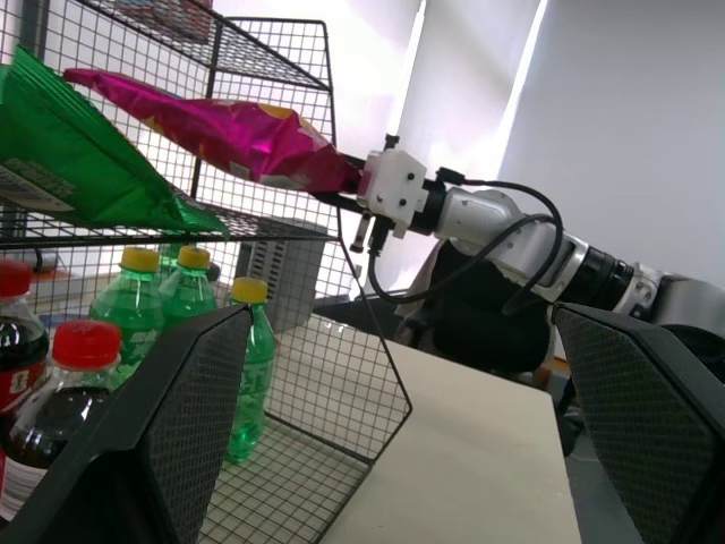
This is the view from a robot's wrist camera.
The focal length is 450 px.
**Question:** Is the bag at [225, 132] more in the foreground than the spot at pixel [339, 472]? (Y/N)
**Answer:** Y

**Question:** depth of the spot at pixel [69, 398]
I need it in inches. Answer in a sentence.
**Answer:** The spot at pixel [69, 398] is at a depth of 8.5 in.

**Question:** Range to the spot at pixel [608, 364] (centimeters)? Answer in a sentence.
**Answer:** Along the camera's viewing axis, the spot at pixel [608, 364] is 8.1 cm out.

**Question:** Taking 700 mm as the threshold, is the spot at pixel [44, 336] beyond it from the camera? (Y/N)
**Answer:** N

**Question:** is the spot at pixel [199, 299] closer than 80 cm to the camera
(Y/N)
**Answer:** Y

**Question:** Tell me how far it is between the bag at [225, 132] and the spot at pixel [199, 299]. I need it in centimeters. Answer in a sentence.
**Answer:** The bag at [225, 132] and the spot at pixel [199, 299] sit about 19.2 cm from each other.

